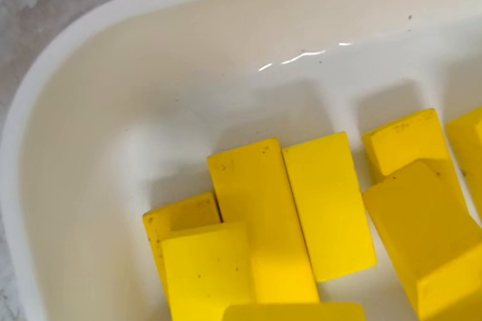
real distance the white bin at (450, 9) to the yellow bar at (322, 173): 8 cm
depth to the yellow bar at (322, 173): 15 cm
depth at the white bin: 16 cm
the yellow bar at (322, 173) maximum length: 5 cm
